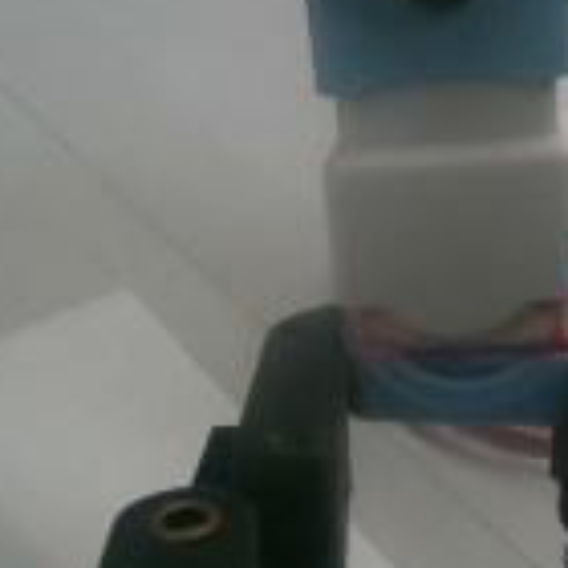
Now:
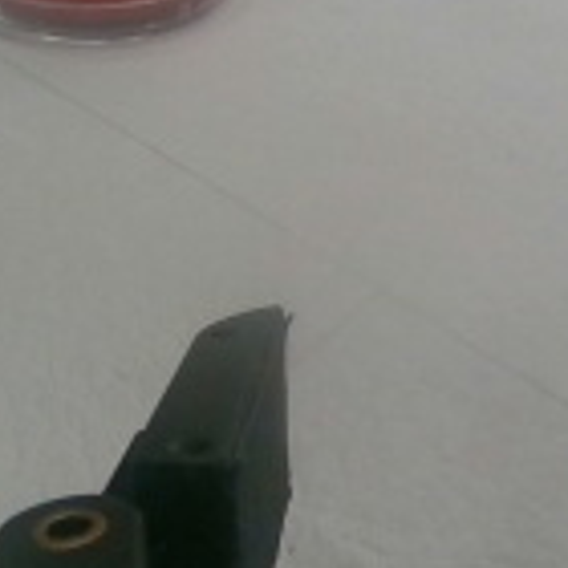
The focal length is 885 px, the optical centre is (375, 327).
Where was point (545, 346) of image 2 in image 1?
out of view
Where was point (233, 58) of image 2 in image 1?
out of view
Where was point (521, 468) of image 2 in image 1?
out of view
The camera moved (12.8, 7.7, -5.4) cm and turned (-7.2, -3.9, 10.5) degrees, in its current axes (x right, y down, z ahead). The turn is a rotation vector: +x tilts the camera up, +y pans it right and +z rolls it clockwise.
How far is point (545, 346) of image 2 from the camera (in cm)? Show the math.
Same point in image 1: out of view, so can't triangulate
Estimated depth ≈ 18.2 cm
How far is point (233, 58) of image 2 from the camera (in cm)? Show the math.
Same point in image 1: out of view, so can't triangulate
Estimated depth ≈ 24.6 cm
